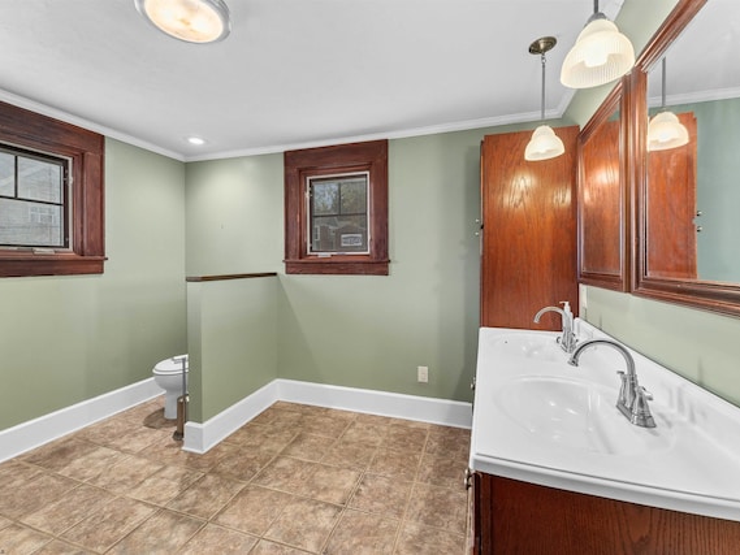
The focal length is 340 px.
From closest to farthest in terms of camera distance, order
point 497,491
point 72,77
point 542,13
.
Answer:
point 497,491, point 542,13, point 72,77

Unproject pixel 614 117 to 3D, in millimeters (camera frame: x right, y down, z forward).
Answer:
(998, -654, 1394)

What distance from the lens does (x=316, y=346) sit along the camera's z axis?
296 cm

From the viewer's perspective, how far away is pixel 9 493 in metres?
1.76

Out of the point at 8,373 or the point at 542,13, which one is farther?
the point at 8,373

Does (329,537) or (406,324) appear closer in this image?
(329,537)

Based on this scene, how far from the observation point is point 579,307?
1.96 m

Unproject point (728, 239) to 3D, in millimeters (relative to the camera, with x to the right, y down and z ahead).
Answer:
(858, -90, 821)

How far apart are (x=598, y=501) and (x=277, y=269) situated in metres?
2.77

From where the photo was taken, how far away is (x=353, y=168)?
286 centimetres

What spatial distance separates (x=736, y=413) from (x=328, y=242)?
259 centimetres

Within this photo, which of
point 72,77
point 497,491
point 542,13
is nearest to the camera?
point 497,491

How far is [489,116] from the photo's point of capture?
2.44 metres

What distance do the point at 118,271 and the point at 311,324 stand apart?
1.63 meters

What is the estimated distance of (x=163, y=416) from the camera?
2661 mm

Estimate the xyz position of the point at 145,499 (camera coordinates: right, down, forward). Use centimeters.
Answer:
(-118, 117, 174)

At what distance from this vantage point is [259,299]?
9.21ft

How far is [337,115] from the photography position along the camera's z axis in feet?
7.87

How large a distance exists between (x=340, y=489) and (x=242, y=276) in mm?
1612

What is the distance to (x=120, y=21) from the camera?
1.46m

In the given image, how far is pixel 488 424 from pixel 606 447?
37 cm

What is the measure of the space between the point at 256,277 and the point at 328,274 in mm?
593

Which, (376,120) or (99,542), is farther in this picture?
(376,120)
